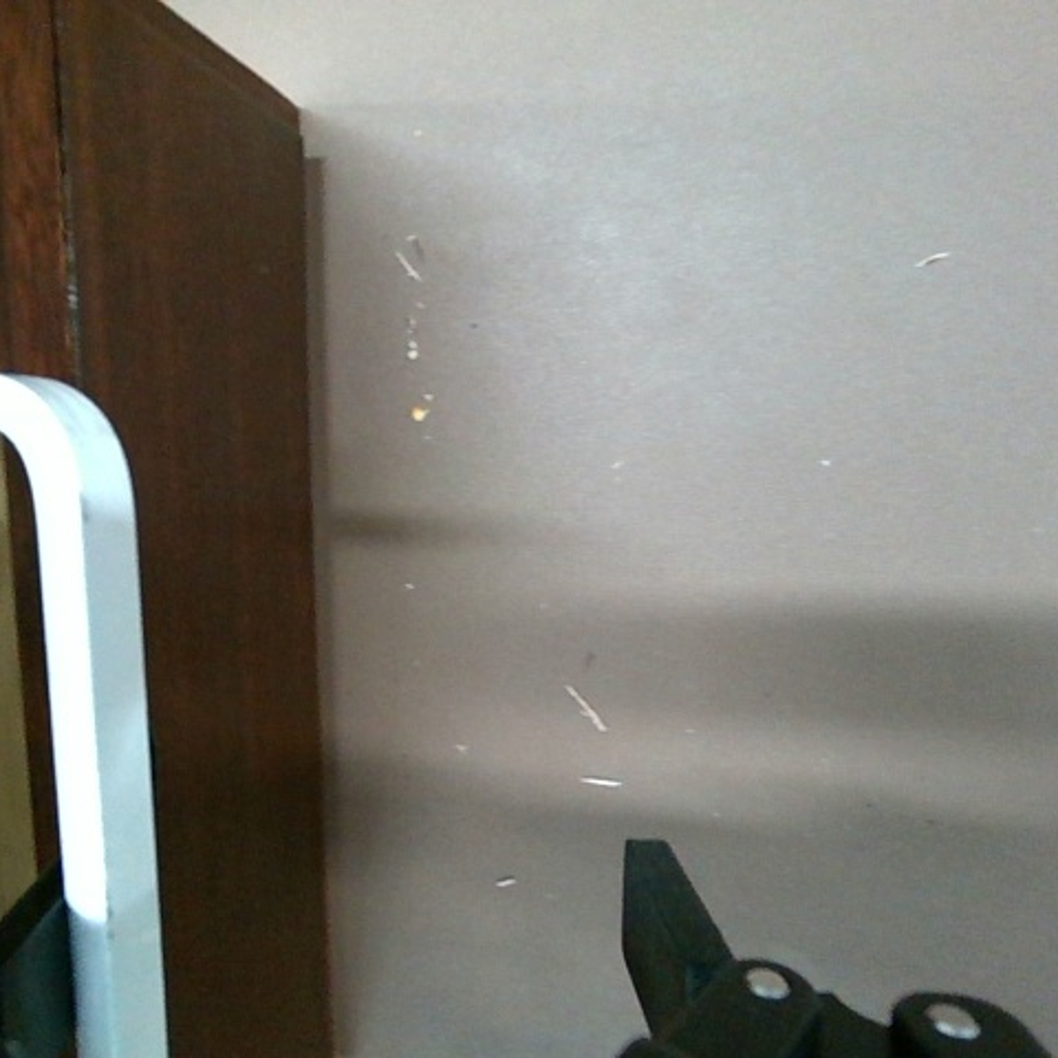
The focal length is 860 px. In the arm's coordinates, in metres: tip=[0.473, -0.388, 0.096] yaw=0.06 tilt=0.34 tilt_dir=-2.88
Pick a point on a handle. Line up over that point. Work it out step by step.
Handle: at (91, 706)
Going straight down, the gripper lands at: (506, 690)
Gap right in the picture ≈ -0.021 m
Gap up in the picture ≈ 0.046 m
Picture right, in the arm's axes = (cos(yaw), sin(yaw)) = (cos(0.06), sin(0.06)) = (0.998, 0.060)
Picture up, in the arm's axes = (-sin(yaw), cos(yaw)) = (-0.060, 0.998)
Move = gap right · picture right + gap up · picture up = -0.021 · (0.998, 0.060) + 0.046 · (-0.060, 0.998) = (-0.024, 0.045) m
Goal = tip + move = (0.473, -0.388) + (-0.024, 0.045) = (0.449, -0.343) m
Length of the move = √((-0.024)² + 0.045²) = 0.051 m
Lined up before moving (within 0.02 m)? 0.051 ≥ 0.02, so no
